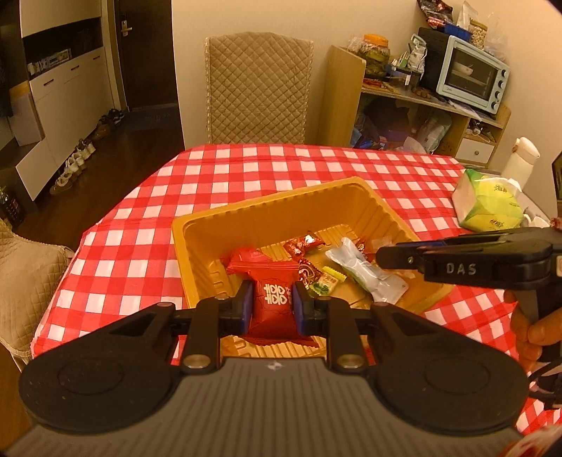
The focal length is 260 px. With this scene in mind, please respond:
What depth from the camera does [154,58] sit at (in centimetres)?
219.4

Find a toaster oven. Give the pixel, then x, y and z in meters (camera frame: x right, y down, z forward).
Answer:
(472, 74), at (0.934, -0.696, 0.814)

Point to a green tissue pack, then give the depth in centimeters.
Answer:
(488, 204), 35.2 centimeters

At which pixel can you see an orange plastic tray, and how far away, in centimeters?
(267, 214), 33.1 centimeters

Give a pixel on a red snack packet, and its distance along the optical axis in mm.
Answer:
(272,299), 130 mm

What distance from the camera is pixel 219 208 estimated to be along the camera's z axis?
309 millimetres

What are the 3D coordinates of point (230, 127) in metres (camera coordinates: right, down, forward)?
(-0.185, -0.402, 1.055)

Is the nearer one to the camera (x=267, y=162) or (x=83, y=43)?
(x=267, y=162)

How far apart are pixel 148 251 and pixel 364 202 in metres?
0.312

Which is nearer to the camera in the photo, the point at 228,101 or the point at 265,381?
the point at 265,381

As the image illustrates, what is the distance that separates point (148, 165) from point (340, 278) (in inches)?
73.52

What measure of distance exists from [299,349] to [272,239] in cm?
15.2

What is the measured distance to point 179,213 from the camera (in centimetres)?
38.9

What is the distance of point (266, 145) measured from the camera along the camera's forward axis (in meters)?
0.533

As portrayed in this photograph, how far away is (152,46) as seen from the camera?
2.090m

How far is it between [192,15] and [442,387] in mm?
1318

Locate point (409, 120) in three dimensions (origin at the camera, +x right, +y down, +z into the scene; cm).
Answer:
(72.3, -54.5, 119.8)

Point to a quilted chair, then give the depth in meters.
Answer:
[258, 88], 0.960 meters

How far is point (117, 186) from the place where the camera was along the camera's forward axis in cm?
160.4

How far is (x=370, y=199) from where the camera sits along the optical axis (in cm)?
34.7

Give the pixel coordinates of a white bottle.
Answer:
(522, 160)

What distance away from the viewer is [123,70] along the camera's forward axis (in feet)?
7.312

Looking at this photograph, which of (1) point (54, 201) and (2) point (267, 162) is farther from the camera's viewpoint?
(1) point (54, 201)
